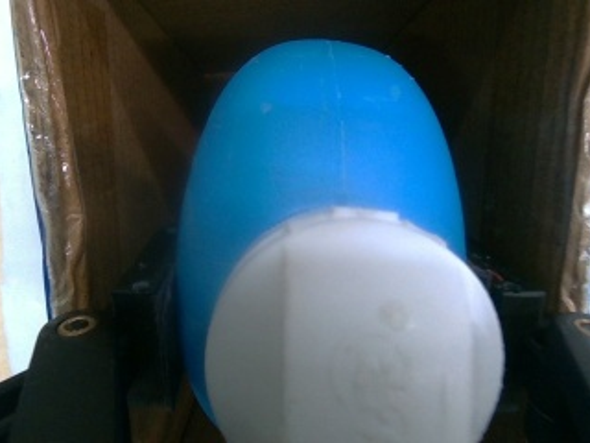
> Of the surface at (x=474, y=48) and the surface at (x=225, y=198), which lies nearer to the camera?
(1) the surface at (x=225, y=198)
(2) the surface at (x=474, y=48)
1
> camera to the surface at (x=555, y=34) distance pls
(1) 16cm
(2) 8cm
2
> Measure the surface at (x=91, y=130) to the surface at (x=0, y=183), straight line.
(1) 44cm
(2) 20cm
2
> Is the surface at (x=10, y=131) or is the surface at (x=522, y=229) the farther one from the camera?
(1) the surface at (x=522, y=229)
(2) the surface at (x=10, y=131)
2
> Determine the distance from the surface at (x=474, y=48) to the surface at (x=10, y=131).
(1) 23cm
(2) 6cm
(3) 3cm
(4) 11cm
1
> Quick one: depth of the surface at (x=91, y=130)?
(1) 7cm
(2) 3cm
1
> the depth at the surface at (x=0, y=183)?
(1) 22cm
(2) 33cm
1
